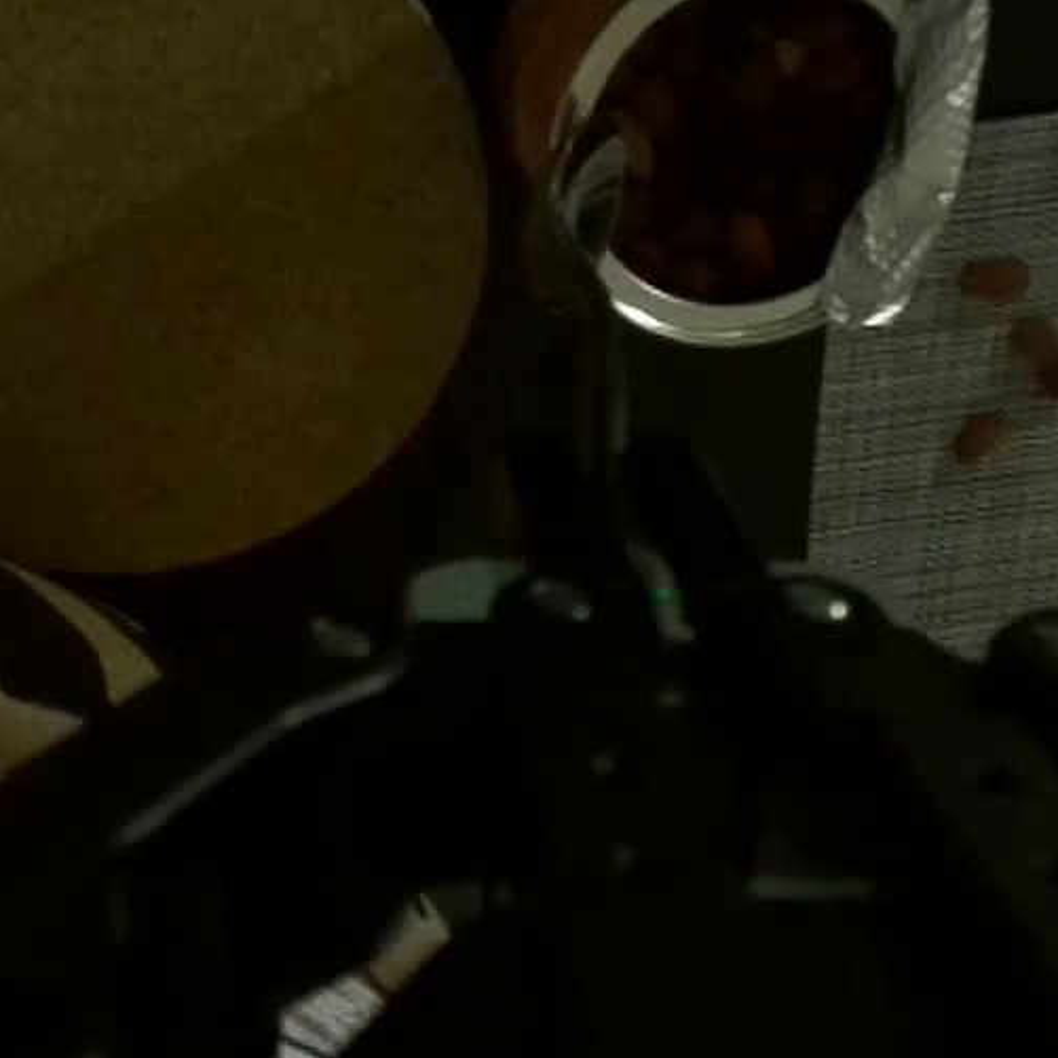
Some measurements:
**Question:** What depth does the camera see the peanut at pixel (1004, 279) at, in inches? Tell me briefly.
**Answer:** The camera is 15.4 inches from the peanut at pixel (1004, 279).

